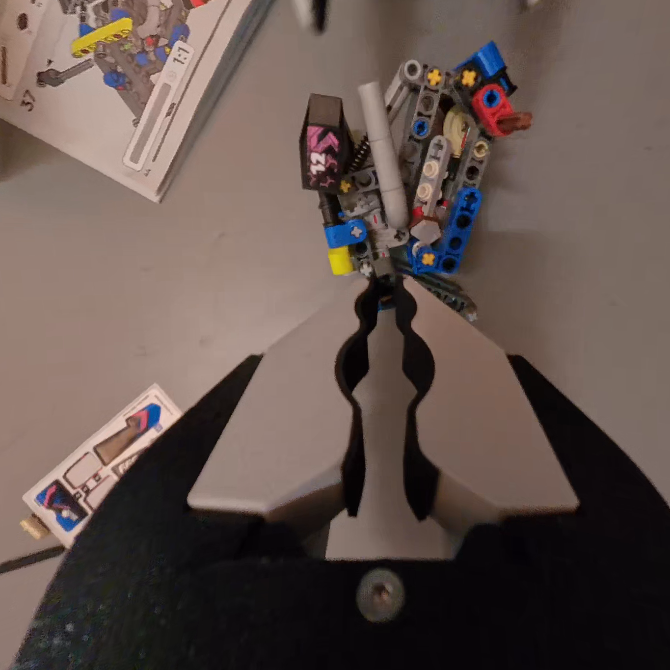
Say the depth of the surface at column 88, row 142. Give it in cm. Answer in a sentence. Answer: The surface at column 88, row 142 appears at a camera distance of 20 cm.
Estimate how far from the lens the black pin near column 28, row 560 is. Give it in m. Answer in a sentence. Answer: The black pin near column 28, row 560 has a depth from the camera of 0.21 m.
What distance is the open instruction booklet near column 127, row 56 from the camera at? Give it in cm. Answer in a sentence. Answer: The open instruction booklet near column 127, row 56 has a depth from the camera of 20 cm.
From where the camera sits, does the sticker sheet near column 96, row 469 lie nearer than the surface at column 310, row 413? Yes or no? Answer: No.
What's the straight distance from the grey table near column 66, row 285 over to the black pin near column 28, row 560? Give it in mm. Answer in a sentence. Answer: Taking depth into account, the grey table near column 66, row 285 and the black pin near column 28, row 560 are 133 mm apart.
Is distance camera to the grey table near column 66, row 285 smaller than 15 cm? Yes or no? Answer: No.
